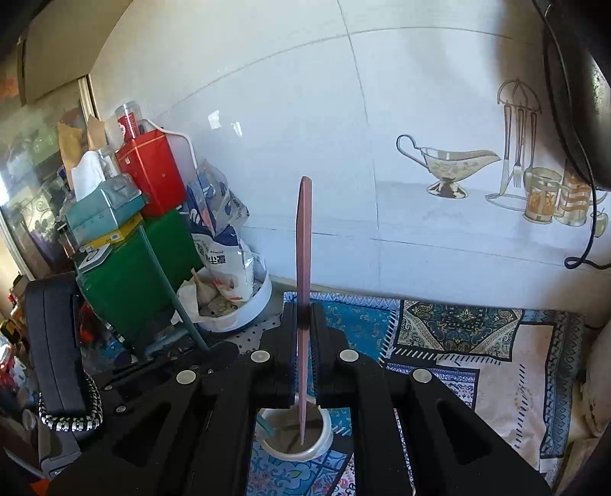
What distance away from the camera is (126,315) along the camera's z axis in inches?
14.91

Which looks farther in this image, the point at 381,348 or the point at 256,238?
the point at 256,238

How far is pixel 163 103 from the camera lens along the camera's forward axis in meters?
0.357

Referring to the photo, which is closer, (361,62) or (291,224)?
(361,62)

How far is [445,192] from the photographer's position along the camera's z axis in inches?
9.65

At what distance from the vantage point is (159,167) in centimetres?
41.8

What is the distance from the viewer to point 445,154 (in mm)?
218

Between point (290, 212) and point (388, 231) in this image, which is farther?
point (290, 212)

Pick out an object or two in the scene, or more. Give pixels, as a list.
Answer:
- green utensil (170,291)
- flat pink utensil (304,237)

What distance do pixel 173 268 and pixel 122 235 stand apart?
14.2cm

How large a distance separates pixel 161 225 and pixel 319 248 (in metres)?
0.328

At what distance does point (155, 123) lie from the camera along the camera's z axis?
40.1 centimetres

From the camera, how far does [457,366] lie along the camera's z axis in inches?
11.38

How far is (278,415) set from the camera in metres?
0.244

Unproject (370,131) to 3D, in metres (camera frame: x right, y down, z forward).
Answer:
(0.086, -0.146, 0.248)

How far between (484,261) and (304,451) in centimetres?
34.1

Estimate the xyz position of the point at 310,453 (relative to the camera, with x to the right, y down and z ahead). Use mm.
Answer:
(12, 221, 187)

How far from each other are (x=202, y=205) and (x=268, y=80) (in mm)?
201
